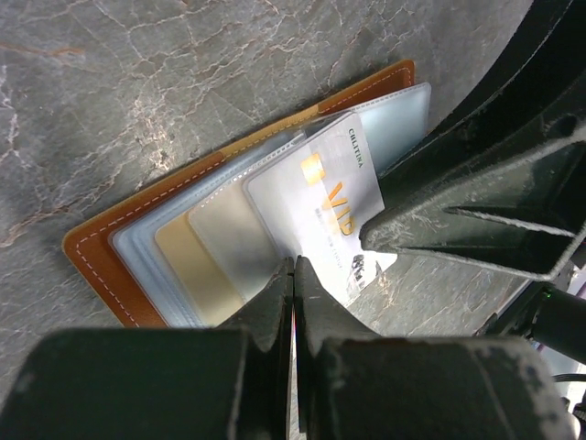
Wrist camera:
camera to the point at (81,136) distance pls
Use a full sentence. Measured from the camera, the point at (81,136) is 0.102 m away.
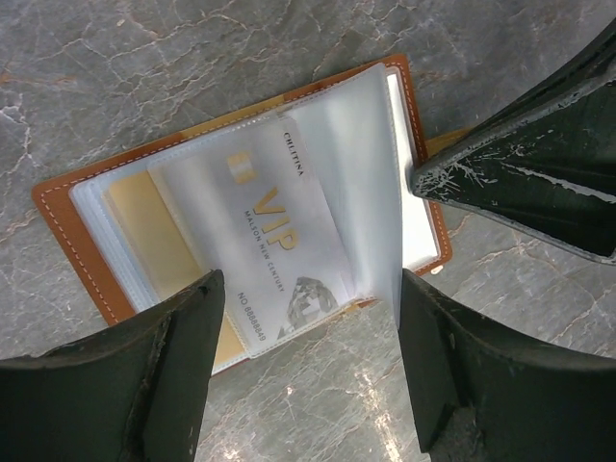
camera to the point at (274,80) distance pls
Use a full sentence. Measured from the camera, the point at (274,80) is 0.156 m away.
